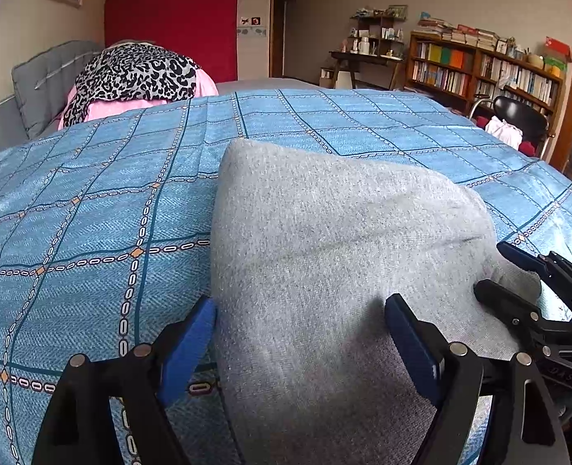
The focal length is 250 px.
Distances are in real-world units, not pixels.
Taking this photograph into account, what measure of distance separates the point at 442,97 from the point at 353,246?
2.739 meters

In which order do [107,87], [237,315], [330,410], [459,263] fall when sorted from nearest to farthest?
[330,410]
[237,315]
[459,263]
[107,87]

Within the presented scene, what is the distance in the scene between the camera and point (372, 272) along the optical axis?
0.127m

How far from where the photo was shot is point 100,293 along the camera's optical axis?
0.530 feet

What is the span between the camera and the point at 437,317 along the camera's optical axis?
120 mm

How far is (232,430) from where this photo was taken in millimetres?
101

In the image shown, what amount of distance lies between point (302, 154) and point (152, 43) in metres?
2.582

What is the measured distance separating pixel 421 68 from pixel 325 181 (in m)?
2.851

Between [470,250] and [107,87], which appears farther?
[107,87]

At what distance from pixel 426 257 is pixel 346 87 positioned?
3.793 metres

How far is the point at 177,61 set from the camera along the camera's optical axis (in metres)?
0.835

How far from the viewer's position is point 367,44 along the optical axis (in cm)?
242.2

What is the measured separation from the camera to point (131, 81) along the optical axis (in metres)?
0.767

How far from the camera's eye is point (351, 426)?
77mm

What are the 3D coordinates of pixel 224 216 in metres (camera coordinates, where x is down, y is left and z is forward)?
(-0.010, 0.039, 0.157)

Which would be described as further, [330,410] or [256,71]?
[256,71]

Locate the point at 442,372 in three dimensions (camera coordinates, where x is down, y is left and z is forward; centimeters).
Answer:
(4.5, -4.9, 6.0)

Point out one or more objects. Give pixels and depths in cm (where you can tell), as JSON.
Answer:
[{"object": "blue checked bedspread", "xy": [98, 213], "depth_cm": 24.8}, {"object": "grey pants", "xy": [328, 254], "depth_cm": 13.2}, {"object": "black chair", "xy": [518, 122]}]
